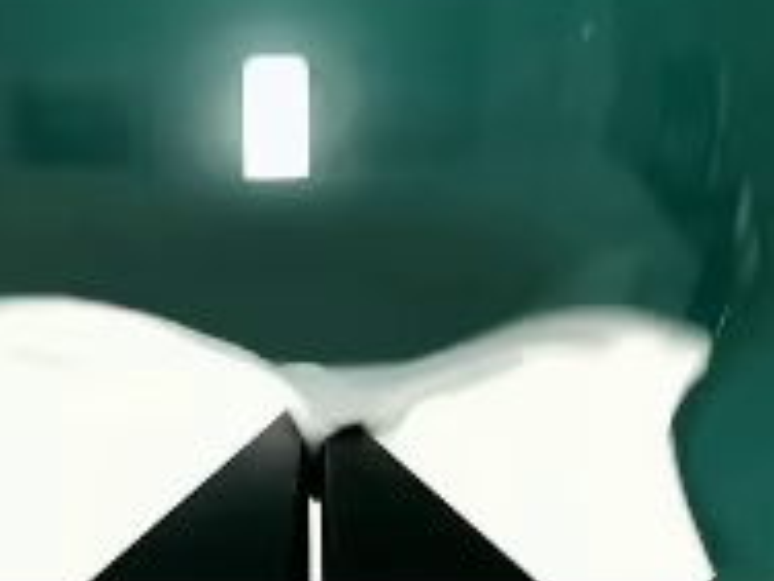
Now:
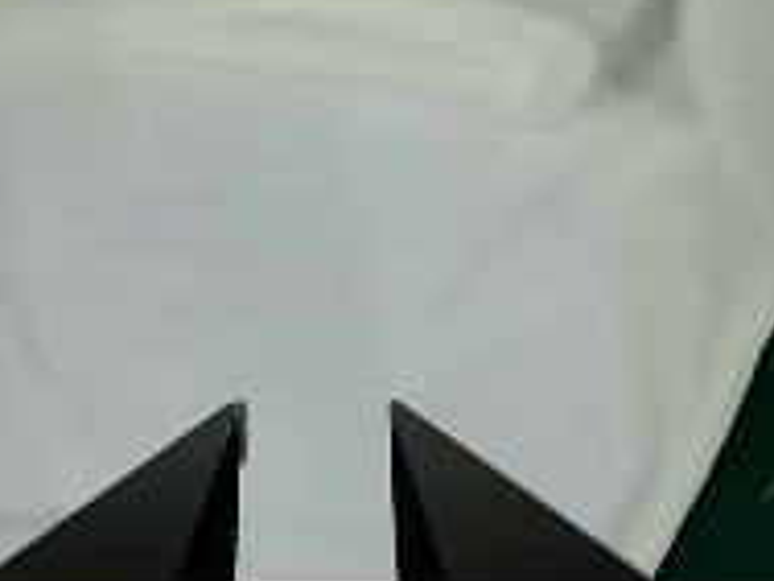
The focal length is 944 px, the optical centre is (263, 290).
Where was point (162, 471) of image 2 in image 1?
on the gripper
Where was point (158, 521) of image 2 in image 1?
on the gripper
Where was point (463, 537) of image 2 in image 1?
on the gripper
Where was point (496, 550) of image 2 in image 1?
on the gripper
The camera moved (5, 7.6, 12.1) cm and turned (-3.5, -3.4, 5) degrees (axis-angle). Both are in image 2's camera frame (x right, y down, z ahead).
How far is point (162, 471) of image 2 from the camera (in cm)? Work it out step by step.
Same point in image 1: it moves with the camera, so can't triangulate
Estimated depth ≈ 13.5 cm
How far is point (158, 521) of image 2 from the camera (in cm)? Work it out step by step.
Same point in image 1: it moves with the camera, so can't triangulate
Estimated depth ≈ 11.9 cm
